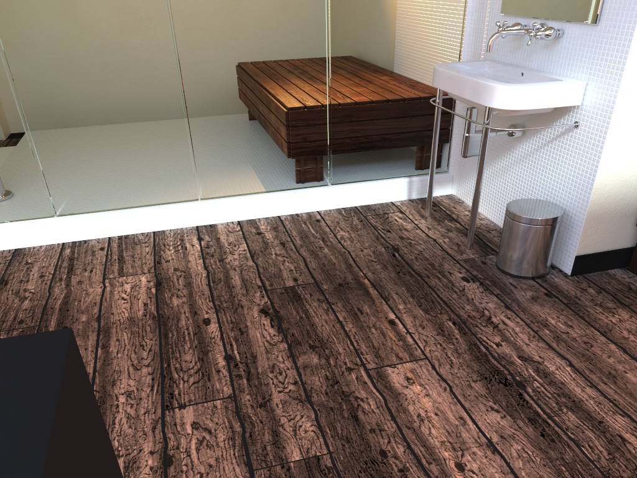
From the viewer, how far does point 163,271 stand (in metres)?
2.39

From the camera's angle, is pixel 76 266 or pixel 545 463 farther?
pixel 76 266

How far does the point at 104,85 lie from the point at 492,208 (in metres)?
1.91

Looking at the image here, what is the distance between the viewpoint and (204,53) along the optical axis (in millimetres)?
2449

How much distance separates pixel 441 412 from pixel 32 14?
2.16m

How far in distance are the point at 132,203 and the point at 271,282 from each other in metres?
0.90

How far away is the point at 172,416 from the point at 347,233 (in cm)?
135

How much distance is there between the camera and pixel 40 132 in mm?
2421

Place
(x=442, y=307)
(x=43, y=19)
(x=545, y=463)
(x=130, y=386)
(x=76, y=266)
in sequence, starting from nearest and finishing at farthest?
(x=545, y=463), (x=130, y=386), (x=442, y=307), (x=43, y=19), (x=76, y=266)

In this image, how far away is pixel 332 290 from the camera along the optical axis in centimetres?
222

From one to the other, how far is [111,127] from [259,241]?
2.76 ft

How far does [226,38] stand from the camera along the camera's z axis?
245cm

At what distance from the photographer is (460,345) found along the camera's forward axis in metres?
1.89

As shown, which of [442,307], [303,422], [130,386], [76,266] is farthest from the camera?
[76,266]

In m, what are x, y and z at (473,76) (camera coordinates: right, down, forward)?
(0.61, -0.72, 2.16)

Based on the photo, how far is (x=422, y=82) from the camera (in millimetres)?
2786

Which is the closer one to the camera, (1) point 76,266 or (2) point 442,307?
(2) point 442,307

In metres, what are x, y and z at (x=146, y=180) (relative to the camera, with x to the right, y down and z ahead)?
(-0.83, -0.39, 2.65)

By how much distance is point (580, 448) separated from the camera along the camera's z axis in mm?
1484

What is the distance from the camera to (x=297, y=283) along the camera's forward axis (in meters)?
2.28

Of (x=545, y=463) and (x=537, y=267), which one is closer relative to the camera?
(x=545, y=463)

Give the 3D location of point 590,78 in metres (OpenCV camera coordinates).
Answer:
(0.99, -0.66, 2.01)

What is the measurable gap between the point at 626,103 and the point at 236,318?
5.19 feet
